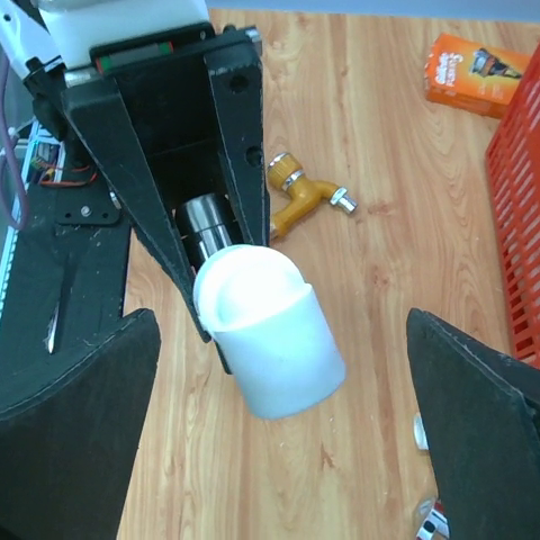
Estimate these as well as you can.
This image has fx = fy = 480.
If someone viewed this photo upside down, would the fitting look higher than the brass tap to them? Answer: yes
If a flash went off at the camera, which object would its light reach first, the brass tap or the fitting? Answer: the fitting
To bring the camera into contact with one of the fitting or the brass tap, which needs more travel? Answer: the brass tap
